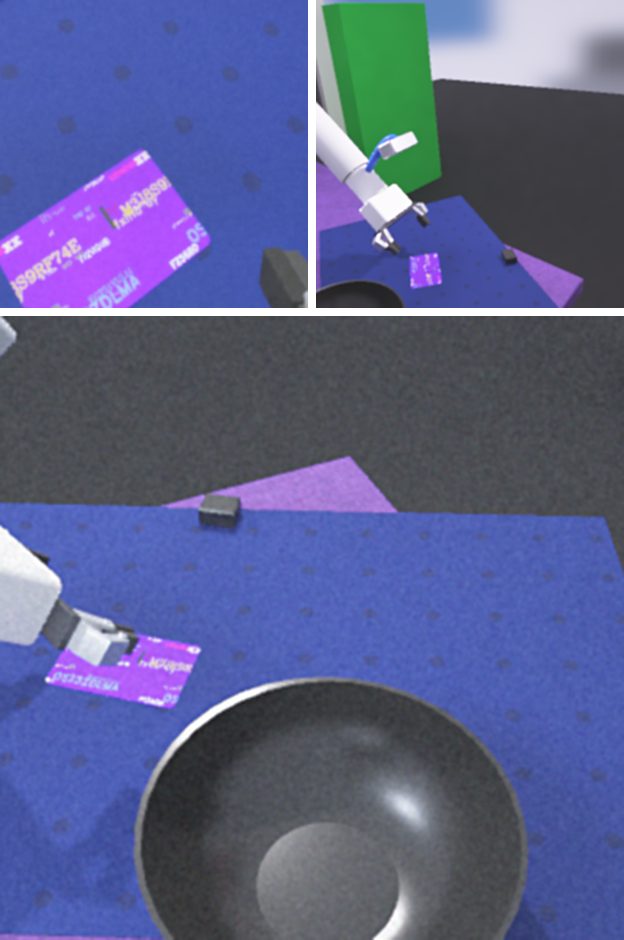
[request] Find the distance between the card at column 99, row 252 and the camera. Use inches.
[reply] 8.6 inches
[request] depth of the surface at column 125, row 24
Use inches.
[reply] 10.3 inches
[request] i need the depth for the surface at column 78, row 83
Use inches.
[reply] 9.6 inches
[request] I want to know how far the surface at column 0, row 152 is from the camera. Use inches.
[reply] 8.8 inches
